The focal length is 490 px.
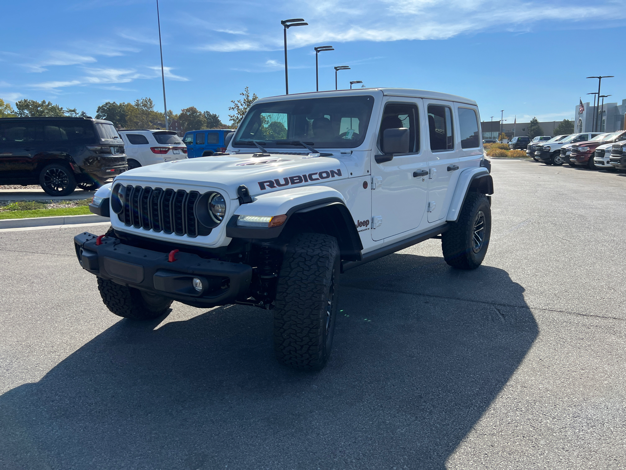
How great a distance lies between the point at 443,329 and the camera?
4098mm

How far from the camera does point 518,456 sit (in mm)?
2463

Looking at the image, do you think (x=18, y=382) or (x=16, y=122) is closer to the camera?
(x=18, y=382)

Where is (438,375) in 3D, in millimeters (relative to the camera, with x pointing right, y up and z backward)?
(845, -939, -3305)

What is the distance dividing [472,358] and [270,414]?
1560 mm

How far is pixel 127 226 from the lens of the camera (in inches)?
139

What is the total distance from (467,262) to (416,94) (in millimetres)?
2099

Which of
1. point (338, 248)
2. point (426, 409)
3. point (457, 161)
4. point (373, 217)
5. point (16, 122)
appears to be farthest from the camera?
point (16, 122)

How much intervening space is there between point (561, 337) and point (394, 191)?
1773 millimetres

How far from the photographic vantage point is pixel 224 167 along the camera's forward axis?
3543mm

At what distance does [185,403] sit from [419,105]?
3.35 m

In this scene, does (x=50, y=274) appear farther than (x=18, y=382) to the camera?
Yes

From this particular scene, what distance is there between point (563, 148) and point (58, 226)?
2512cm

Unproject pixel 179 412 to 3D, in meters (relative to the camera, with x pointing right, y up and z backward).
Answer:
(-0.78, -1.04, -2.88)

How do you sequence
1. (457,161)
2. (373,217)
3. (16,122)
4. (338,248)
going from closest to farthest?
(338,248)
(373,217)
(457,161)
(16,122)

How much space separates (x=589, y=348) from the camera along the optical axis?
3689 mm

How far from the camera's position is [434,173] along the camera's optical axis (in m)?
4.92

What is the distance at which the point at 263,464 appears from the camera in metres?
2.41

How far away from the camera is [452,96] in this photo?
5449mm

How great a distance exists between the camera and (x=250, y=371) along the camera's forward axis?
3.39 m

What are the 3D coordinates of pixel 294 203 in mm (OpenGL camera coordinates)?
(-115, 194, -3033)

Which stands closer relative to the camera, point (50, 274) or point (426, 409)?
point (426, 409)

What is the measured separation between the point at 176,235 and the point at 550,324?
316cm
